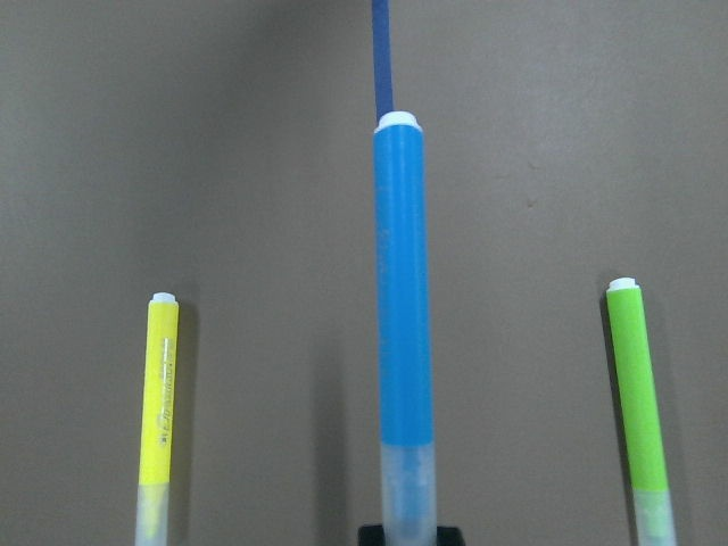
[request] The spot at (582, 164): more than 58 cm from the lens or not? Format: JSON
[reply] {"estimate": false}
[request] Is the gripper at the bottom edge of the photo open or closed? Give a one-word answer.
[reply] Closed
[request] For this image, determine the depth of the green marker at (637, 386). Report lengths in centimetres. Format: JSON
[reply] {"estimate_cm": 24.2}
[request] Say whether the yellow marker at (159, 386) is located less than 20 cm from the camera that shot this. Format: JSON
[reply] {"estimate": false}
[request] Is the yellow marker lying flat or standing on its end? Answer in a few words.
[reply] Lying flat
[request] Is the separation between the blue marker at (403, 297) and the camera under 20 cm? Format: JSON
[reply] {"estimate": true}
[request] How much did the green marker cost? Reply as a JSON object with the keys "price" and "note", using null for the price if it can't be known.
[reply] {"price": null, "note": "The photo doesn't show what the green marker cost, so I can't tell."}
